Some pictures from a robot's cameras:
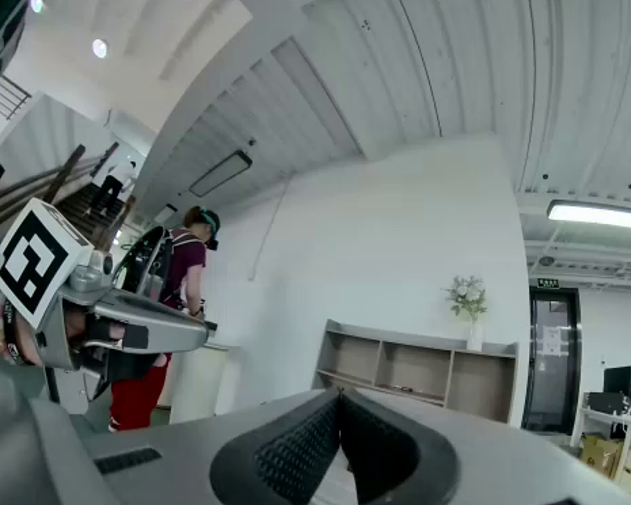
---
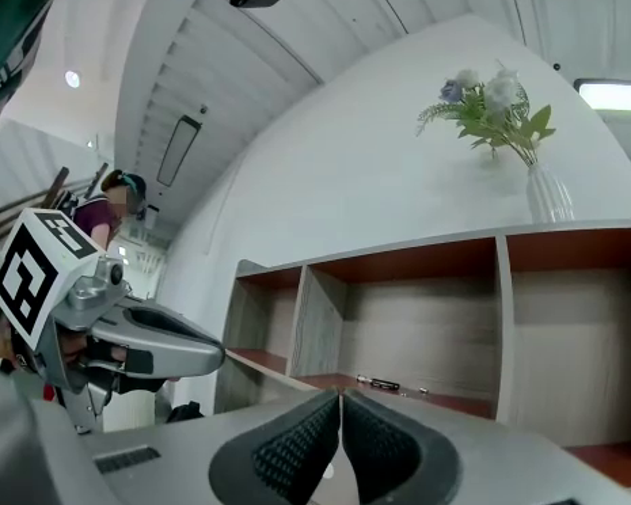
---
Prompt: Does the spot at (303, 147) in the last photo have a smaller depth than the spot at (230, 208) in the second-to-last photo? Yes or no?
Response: Yes

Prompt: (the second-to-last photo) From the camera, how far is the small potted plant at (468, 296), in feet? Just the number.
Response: 2.4

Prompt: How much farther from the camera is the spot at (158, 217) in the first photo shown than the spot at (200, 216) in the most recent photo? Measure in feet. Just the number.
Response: 5.0

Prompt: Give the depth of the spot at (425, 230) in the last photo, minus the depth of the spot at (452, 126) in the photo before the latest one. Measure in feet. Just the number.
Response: -3.6

